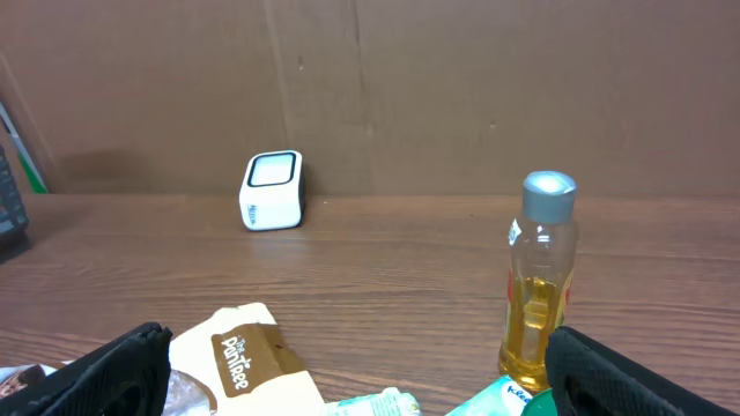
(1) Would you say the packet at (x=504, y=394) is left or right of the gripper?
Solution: right
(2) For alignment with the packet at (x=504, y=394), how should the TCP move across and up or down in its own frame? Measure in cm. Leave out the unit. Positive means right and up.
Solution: 9.3, -14.9
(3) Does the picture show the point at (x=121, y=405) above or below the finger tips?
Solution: below
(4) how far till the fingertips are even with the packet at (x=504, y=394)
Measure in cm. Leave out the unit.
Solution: 10.5
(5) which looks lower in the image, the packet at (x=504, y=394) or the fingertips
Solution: the packet at (x=504, y=394)
